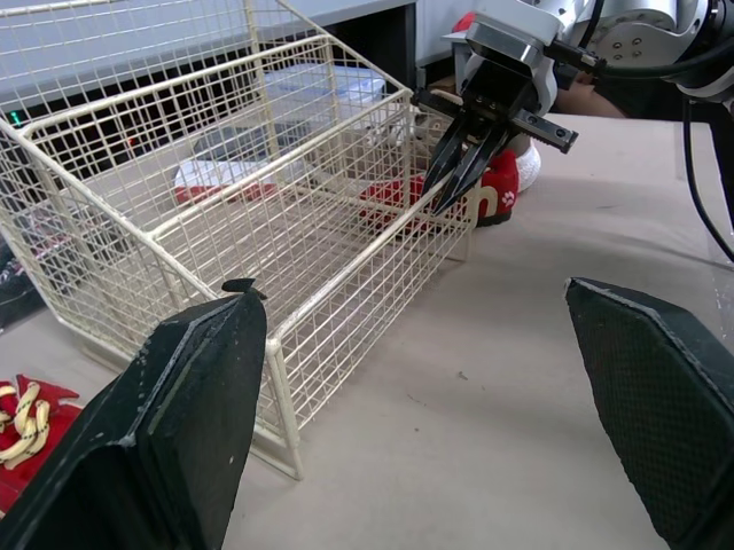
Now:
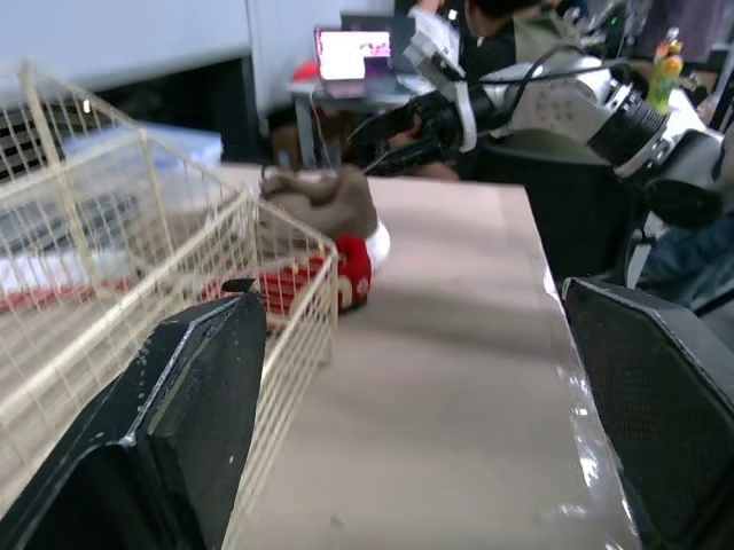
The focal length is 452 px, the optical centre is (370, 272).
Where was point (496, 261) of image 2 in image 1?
[658, 192]
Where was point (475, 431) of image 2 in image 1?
hidden
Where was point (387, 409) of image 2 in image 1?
[518, 301]
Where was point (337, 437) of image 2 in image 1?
[467, 315]
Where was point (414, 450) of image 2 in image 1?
[540, 336]
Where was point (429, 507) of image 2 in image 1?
[549, 379]
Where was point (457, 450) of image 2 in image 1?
hidden
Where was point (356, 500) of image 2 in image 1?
[479, 363]
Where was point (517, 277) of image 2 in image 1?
[682, 208]
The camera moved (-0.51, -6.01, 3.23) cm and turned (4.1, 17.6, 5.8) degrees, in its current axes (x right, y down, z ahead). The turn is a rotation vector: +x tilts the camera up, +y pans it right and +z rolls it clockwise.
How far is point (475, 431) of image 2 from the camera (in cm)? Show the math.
Same point in image 1: hidden, so can't triangulate
Estimated depth ≈ 32.2 cm
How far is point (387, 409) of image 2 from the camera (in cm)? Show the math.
Same point in image 1: (518, 301)
Lens distortion: small
With the camera's turn undone = (518, 301) rotated by (-4.1, -17.6, -5.8) degrees = (378, 324)
Parallax in y = 324 - 409 = -85 px
Pixels from centre = 324 - 272 = 52 px
Depth = (focal length · move down - pixels from centre · move ahead) / parallax = (452 · (-6.01) - 52 · 3.23) / (-85) = (-2716.52 - 167.96) / (-85) = -2884.48 / (-85) = 33.9 cm
